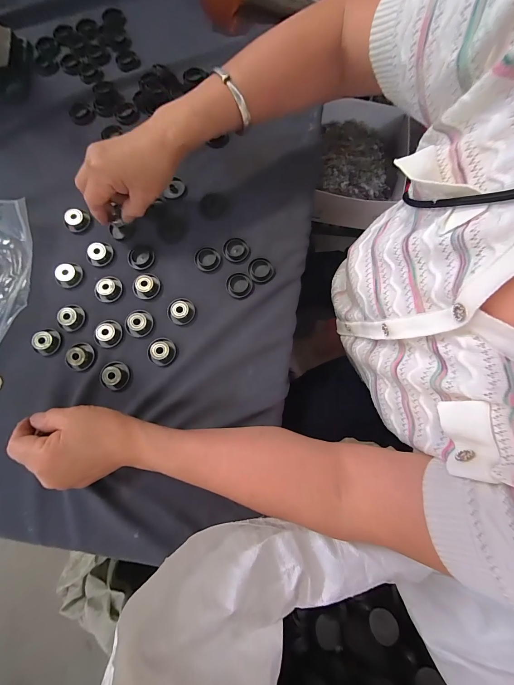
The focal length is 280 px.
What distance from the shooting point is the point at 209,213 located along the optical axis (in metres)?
0.37

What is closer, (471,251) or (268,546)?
(471,251)

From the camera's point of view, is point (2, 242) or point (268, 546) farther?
point (2, 242)

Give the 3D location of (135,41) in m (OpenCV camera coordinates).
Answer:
(-0.190, -0.472, 0.434)

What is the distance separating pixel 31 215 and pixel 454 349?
1.655ft

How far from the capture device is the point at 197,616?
23.1 cm

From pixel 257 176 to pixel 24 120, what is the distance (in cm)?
35.9

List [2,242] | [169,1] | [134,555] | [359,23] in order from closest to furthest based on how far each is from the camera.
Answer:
[359,23] → [134,555] → [2,242] → [169,1]

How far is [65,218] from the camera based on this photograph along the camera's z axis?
360 millimetres

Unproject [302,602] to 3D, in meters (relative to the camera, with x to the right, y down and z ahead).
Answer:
(0.042, 0.243, 0.259)

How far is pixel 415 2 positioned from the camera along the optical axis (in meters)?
0.20

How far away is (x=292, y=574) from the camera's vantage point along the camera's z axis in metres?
0.26

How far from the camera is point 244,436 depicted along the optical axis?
0.29 meters

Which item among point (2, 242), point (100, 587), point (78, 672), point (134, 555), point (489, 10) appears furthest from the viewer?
point (78, 672)

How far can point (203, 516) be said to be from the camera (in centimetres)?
29.3

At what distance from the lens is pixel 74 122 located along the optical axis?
40.0cm

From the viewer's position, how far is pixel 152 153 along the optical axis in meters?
0.28

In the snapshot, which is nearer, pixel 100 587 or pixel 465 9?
pixel 465 9

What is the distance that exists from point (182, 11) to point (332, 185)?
17.74 inches

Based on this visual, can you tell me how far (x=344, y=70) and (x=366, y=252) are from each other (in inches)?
7.17

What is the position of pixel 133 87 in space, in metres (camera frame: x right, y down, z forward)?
(-0.184, -0.381, 0.413)

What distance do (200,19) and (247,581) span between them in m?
0.77

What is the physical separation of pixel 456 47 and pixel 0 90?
1.891 feet
